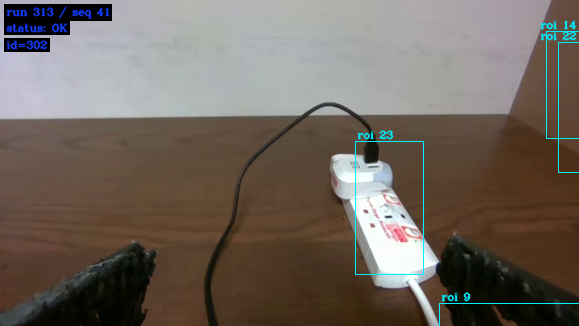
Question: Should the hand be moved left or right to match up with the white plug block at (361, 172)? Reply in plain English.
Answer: The answer is right.

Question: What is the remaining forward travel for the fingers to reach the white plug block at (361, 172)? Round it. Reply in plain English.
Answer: The white plug block at (361, 172): 23 centimetres.

